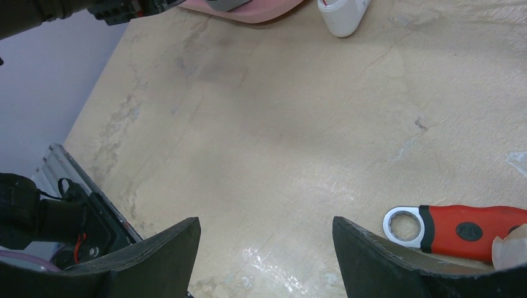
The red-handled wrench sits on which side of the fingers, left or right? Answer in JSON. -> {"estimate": "right"}
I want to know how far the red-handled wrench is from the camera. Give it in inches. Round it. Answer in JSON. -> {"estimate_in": 7}
